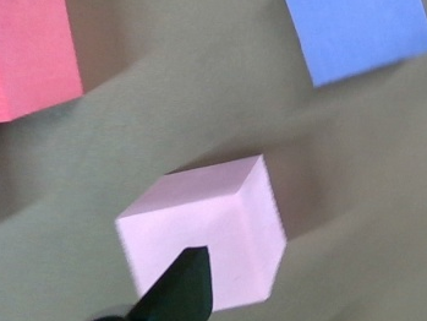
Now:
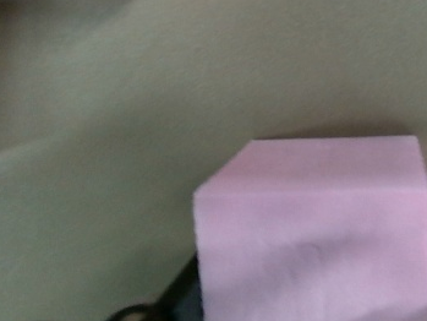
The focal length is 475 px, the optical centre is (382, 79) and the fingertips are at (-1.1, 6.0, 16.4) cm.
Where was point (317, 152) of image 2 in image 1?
[197, 177]
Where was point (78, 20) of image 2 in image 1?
[46, 123]
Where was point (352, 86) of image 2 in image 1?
[220, 130]
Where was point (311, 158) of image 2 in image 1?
[192, 183]
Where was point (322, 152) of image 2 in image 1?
[200, 177]
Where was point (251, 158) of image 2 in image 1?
[157, 189]
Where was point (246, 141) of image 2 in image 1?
[158, 177]
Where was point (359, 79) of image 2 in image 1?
[222, 125]
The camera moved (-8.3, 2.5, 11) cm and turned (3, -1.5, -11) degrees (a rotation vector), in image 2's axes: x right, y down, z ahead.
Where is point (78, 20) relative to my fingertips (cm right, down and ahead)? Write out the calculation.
Same point in image 1: (46, 123)
Lens distortion: small
Without the rotation = (46, 123) rotated by (-3, 1.5, 11) degrees = (59, 84)
Shift in y = 84 - 20 = 64 px
Pixels from centre = 84 - 79 = 5 px
Depth = (focal length * move down - pixels from centre * move ahead) / shift = (475 * 2.5 - 5 * 11) / 64 = (1187.5 - 55) / 64 = 1132.5 / 64 = 17.7 cm
Right of the camera = (x - centre x) * depth / focal length = (78 - 382) * 17.7 / 475 = -11.3 cm
Down from the camera = (y - centre y) * depth / focal length = (20 - 79) * 17.7 / 475 = -2.2 cm
Offset = (right, down, depth) - fingertips = (-11.3, -2.2, 17.7) - (-1.1, 6.0, 16.4) = (-10.2, -8.2, 1.3) cm
Between the fingers? no
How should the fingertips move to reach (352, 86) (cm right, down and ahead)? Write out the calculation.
Same point in image 1: (220, 130)
Lens distortion: small
Without the rotation = (220, 130) rotated by (-3, 1.5, 11) degrees = (224, 124)
Shift in x = 224 - 352 = -128 px
Pixels from centre = 224 - 382 = -158 px
Depth = (focal length * move right - pixels from centre * move ahead) / shift = (475 * (-8.3) - (-158) * 11) / (-128) = (-3942.5 - (-1738)) / (-128) = -2204.5 / (-128) = 17.2 cm
Right of the camera = (x - centre x) * depth / focal length = (352 - 382) * 17.2 / 475 = -1.1 cm
Down from the camera = (y - centre y) * depth / focal length = (86 - 79) * 17.2 / 475 = 0.3 cm
Offset = (right, down, depth) - fingertips = (-1.1, 0.3, 17.2) - (-1.1, 6.0, 16.4) = (0.0, -5.7, 0.8) cm
Between the fingers? no
